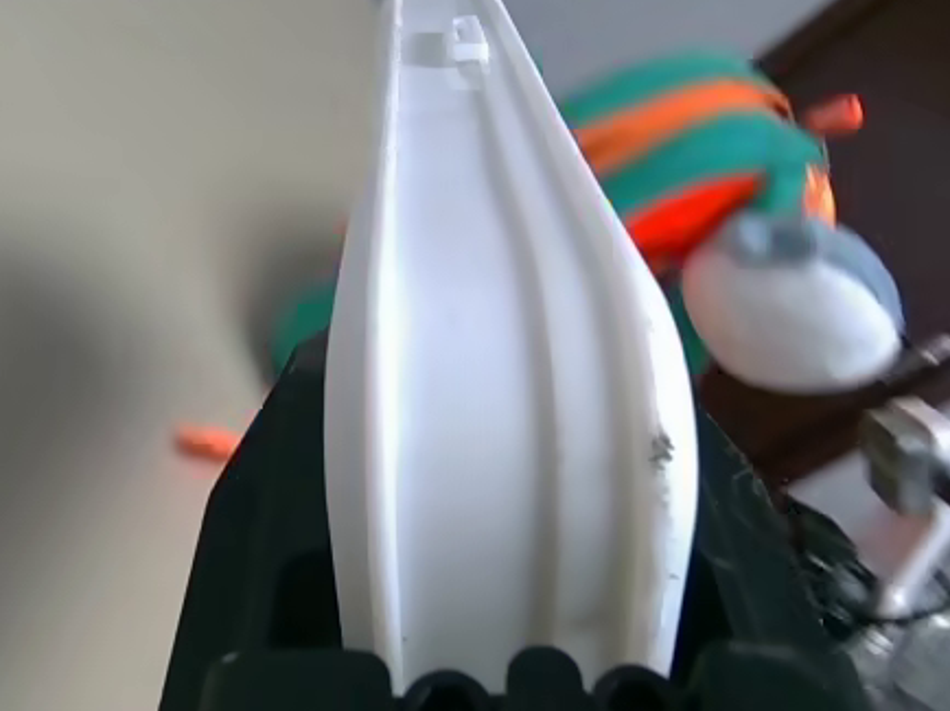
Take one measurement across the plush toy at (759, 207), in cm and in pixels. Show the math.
True size ≈ 15.4 cm
Endpoints: (683, 56), (850, 386)
Apparent size = √((850 - 683)² + (386 - 56)²) = 370 px
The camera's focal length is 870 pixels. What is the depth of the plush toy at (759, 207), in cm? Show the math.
Depth = focal length · true size / apparent size = 870 · 15.4 / 370 = 36.2 cm
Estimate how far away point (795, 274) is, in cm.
31.9
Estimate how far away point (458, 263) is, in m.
0.090
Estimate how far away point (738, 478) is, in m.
0.085
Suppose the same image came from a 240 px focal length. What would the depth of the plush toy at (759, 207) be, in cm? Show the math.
Depth = focal length · true size / apparent size = 240 · 15.4 / 370 = 10.0 cm
